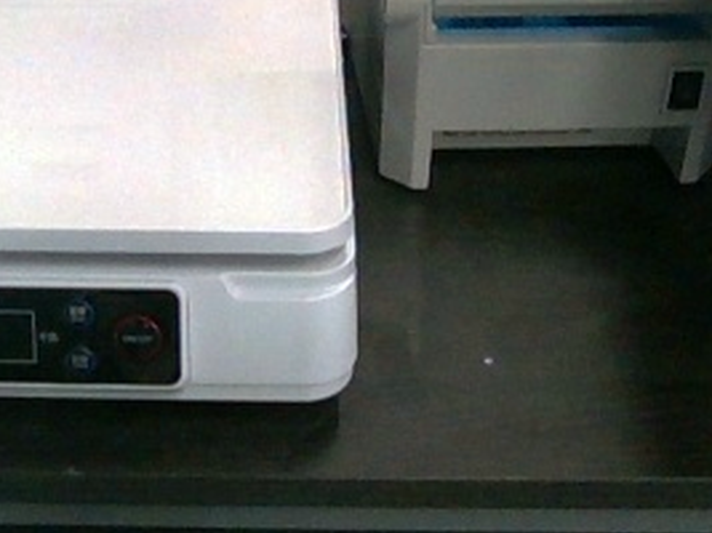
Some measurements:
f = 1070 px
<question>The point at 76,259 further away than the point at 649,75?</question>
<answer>No.</answer>
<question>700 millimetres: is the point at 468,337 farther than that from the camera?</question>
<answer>No.</answer>
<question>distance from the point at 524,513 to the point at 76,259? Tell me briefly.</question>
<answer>Somewhere around 186 millimetres.</answer>
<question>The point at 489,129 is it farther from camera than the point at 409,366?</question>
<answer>Yes.</answer>
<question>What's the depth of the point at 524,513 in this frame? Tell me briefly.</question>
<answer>Looks like 407 millimetres.</answer>
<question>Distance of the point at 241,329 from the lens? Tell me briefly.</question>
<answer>Looks like 393 millimetres.</answer>
